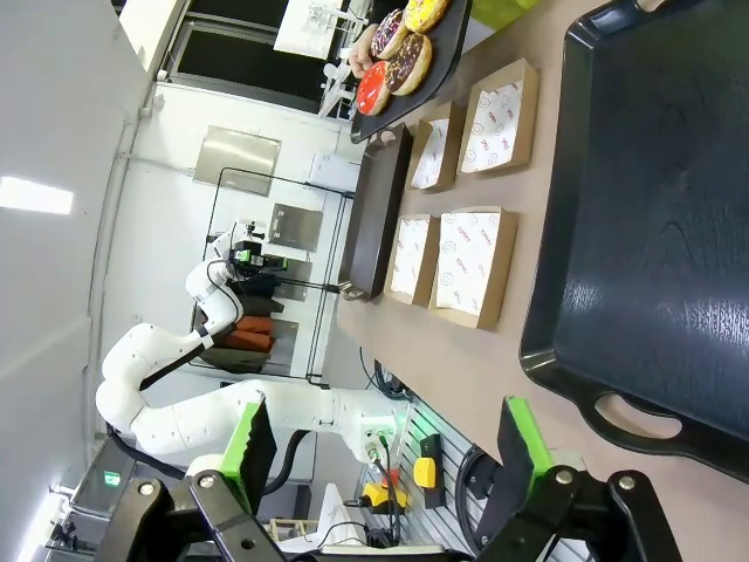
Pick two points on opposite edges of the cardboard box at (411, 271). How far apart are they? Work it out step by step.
Physical size ≈ 14.9 cm
Endpoints: (405, 303), (422, 215)
Size in pixels = √((422 - 405)² + (303 - 215)²) = 90 px
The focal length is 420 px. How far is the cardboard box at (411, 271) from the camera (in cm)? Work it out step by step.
Depth = focal length · physical size / size in pixels = 420 · 14.9 / 90 = 69.5 cm
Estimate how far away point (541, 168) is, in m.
0.447
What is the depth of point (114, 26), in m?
2.268
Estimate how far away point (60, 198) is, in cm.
234.2
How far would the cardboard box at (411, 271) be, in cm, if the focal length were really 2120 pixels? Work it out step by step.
Depth = focal length · physical size / size in pixels = 2120 · 14.9 / 90 = 351.0 cm
